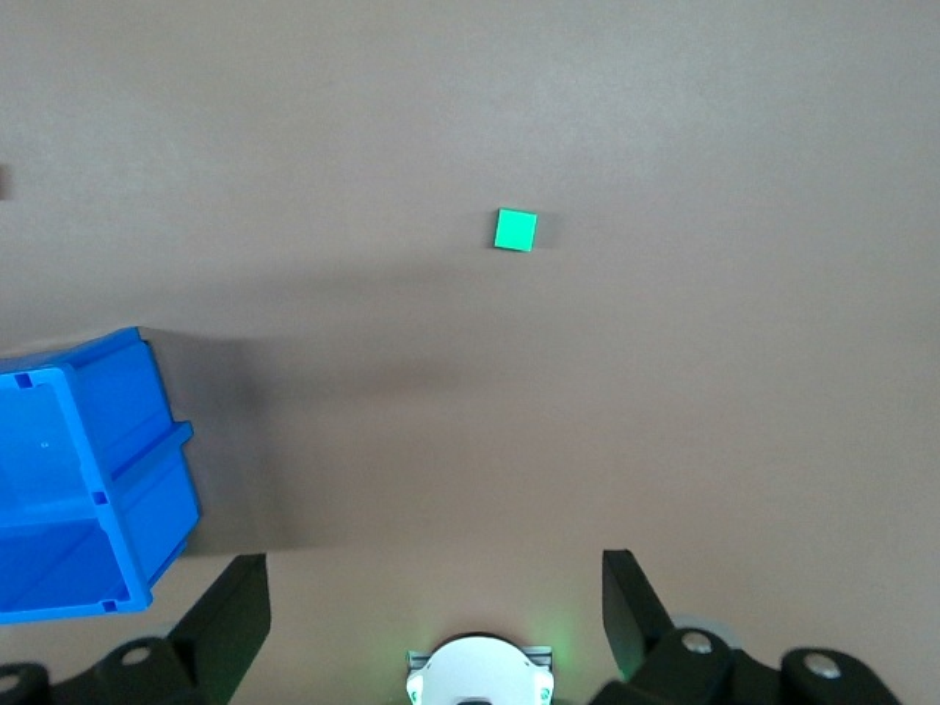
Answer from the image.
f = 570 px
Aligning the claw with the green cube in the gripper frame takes 53 mm to the right and 139 mm up.
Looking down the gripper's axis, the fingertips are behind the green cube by 390 mm.
